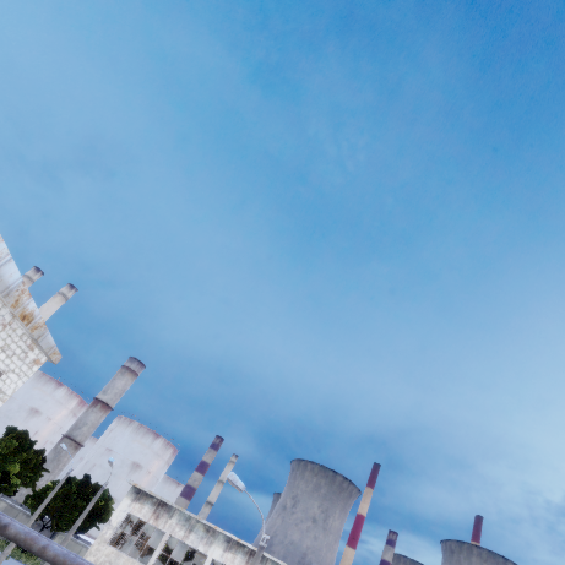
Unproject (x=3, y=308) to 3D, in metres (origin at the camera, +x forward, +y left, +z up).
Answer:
(14.80, 9.75, -1.05)

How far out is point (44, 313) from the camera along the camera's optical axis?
67462 mm

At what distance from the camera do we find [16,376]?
1676 centimetres

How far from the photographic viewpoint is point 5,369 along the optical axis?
52.7ft

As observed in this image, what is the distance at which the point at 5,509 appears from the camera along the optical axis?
4888 centimetres

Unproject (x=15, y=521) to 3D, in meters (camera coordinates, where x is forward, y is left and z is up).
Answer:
(17.50, 11.51, -10.58)

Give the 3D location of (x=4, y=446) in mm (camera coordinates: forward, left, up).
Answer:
(43717, 29453, -18006)

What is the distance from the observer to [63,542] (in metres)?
28.2

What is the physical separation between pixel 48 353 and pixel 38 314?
92.5 inches

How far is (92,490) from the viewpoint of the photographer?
54815 millimetres

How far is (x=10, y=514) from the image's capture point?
4859 centimetres

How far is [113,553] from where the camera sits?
3153 centimetres

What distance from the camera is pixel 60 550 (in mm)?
16108
